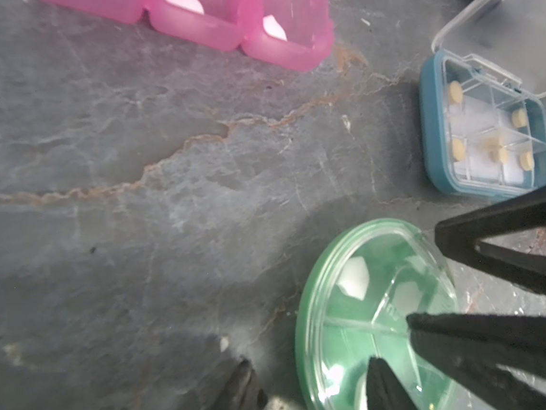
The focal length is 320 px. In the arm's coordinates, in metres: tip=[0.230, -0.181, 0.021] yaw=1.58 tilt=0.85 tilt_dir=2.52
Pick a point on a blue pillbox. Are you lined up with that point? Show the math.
Blue pillbox: at (486, 131)
Going straight down, the gripper lands at: (304, 367)
Offset right in the image ~ 0.132 m
Offset up in the image ~ 0.097 m
Image right, in the arm's axes = (cos(yaw), sin(yaw)) = (cos(1.58), sin(1.58)) = (-0.009, 1.000)
Image up, in the arm's axes = (-sin(yaw), cos(yaw)) = (-1.000, -0.009)
Move = offset right * image right + offset up * image up = 0.132 * (-0.009, 1.000) + 0.097 * (-1.000, -0.009) = (-0.098, 0.131) m
New position = tip + move = (0.230, -0.181) + (-0.098, 0.131) = (0.132, -0.050) m
Distance to move = sqrt((-0.098)**2 + 0.131**2) = 0.164 m
Lined up (within 0.02 m)? 0.164 >= 0.02, so no
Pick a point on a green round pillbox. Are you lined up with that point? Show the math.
Green round pillbox: at (350, 329)
Going straight down, the gripper lands at: (304, 367)
Offset right in the image ~ 0.025 m
Offset up in the image ~ 0.006 m
Image right, in the arm's axes = (cos(yaw), sin(yaw)) = (cos(1.58), sin(1.58)) = (-0.009, 1.000)
Image up, in the arm's axes = (-sin(yaw), cos(yaw)) = (-1.000, -0.009)
Move = offset right * image right + offset up * image up = 0.025 * (-0.009, 1.000) + 0.006 * (-1.000, -0.009) = (-0.006, 0.025) m
New position = tip + move = (0.230, -0.181) + (-0.006, 0.025) = (0.224, -0.156) m
Distance to move = sqrt((-0.006)**2 + 0.025**2) = 0.026 m
Lined up (within 0.02 m)? 0.026 >= 0.02, so no
